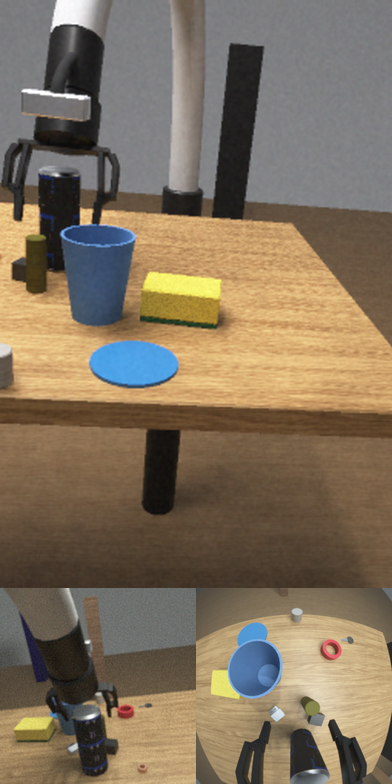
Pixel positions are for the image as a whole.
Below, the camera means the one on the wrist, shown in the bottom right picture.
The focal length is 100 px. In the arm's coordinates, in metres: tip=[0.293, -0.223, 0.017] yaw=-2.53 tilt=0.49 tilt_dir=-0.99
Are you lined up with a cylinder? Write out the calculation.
Cylinder: at (310, 706)
Where the gripper would land: (296, 710)
Gap right in the image ≈ 0.016 m
Gap up in the image ≈ 0.024 m
Image right, in the arm's axes = (cos(yaw), sin(yaw)) = (cos(-2.53), sin(-2.53)) = (-0.819, -0.574)
Image up, in the arm's axes = (-sin(yaw), cos(yaw)) = (0.574, -0.819)
Move = gap right · image right + gap up · image up = 0.016 · (-0.819, -0.574) + 0.024 · (0.574, -0.819) = (0.001, -0.029) m
Goal = tip + move = (0.293, -0.223) + (0.001, -0.029) = (0.294, -0.252) m
Length of the move = √(0.001² + (-0.029)²) = 0.029 m
Lined up (within 0.02 m)? 0.029 ≥ 0.02, so no
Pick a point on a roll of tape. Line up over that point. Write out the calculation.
Roll of tape: at (334, 646)
Where the gripper would land: (296, 710)
Gap right in the image ≈ 0.093 m
Gap up in the image ≈ 0.151 m
Image right, in the arm's axes = (cos(yaw), sin(yaw)) = (cos(-2.53), sin(-2.53)) = (-0.819, -0.574)
Image up, in the arm's axes = (-sin(yaw), cos(yaw)) = (0.574, -0.819)
Move = gap right · image right + gap up · image up = 0.093 · (-0.819, -0.574) + 0.151 · (0.574, -0.819) = (0.011, -0.177) m
Goal = tip + move = (0.293, -0.223) + (0.011, -0.177) = (0.304, -0.400) m
Length of the move = √(0.011² + (-0.177)²) = 0.177 m
Lined up to begin with (within 0.02 m)? 0.177 ≥ 0.02, so no
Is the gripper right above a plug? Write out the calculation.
Plug: at (276, 713)
Where the gripper would land: (296, 710)
Gap right in the image ≈ -0.044 m
Gap up in the image ≈ -0.004 m
Image right, in the arm's axes = (cos(yaw), sin(yaw)) = (cos(-2.53), sin(-2.53)) = (-0.819, -0.574)
Image up, in the arm's axes = (-sin(yaw), cos(yaw)) = (0.574, -0.819)
Move = gap right · image right + gap up · image up = -0.044 · (-0.819, -0.574) + (-0.004) · (0.574, -0.819) = (0.034, 0.029) m
Goal = tip + move = (0.293, -0.223) + (0.034, 0.029) = (0.327, -0.194) m
Length of the move = √(0.034² + 0.029²) = 0.045 m
Lined up (within 0.02 m)? 0.045 ≥ 0.02, so no
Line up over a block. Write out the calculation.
Block: at (316, 719)
Where the gripper would land: (296, 710)
Gap right in the image ≈ 0.039 m
Gap up in the image ≈ -0.016 m
Image right, in the arm's axes = (cos(yaw), sin(yaw)) = (cos(-2.53), sin(-2.53)) = (-0.819, -0.574)
Image up, in the arm's axes = (-sin(yaw), cos(yaw)) = (0.574, -0.819)
Move = gap right · image right + gap up · image up = 0.039 · (-0.819, -0.574) + (-0.016) · (0.574, -0.819) = (-0.041, -0.009) m
Goal = tip + move = (0.293, -0.223) + (-0.041, -0.009) = (0.252, -0.232) m
Length of the move = √((-0.041)² + (-0.009)²) = 0.042 m
Lined up to begin with (within 0.02 m)? 0.042 ≥ 0.02, so no
